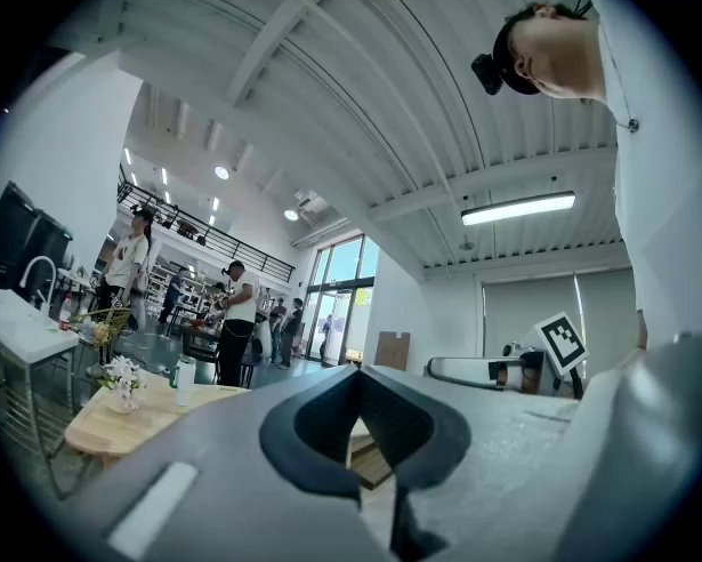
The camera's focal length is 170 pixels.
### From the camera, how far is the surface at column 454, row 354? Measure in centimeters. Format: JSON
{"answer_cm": 253.4}

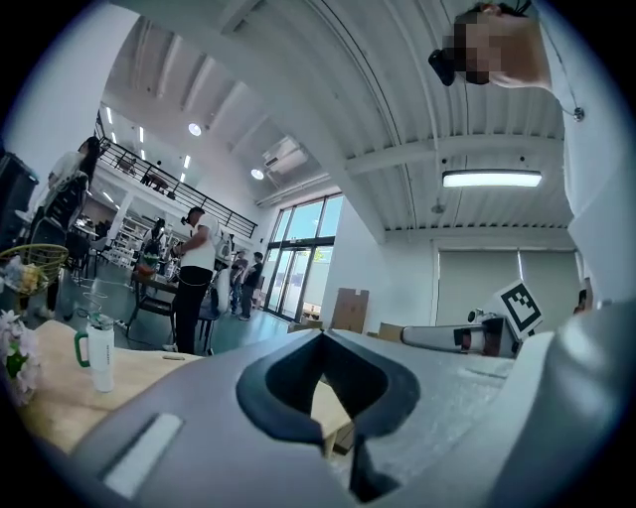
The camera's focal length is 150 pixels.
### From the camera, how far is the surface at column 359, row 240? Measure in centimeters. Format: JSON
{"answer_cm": 351.5}

